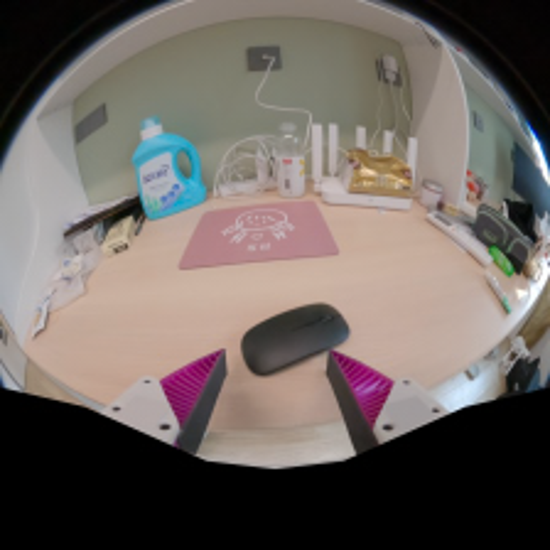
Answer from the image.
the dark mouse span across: 5.0 centimetres
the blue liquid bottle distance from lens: 44.8 centimetres
